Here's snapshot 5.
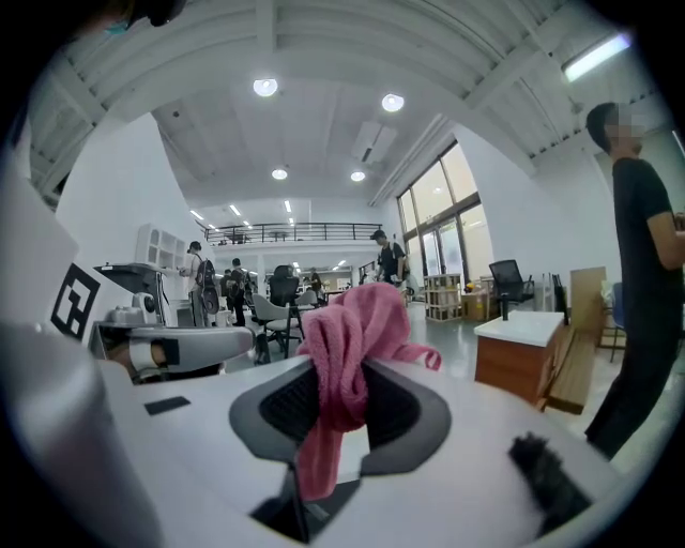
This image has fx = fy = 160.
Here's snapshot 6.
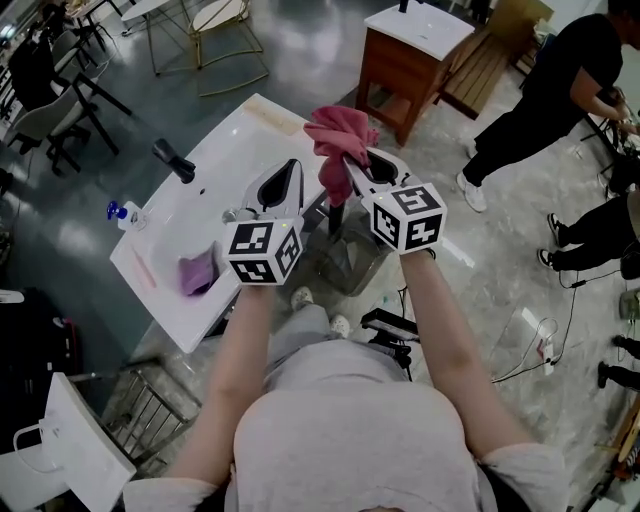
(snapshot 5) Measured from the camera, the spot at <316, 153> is 500 centimeters away.
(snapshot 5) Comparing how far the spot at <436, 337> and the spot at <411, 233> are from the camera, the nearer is the spot at <436, 337>.
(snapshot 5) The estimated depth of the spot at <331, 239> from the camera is 660 centimeters.
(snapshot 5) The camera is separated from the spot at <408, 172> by 467 centimeters.
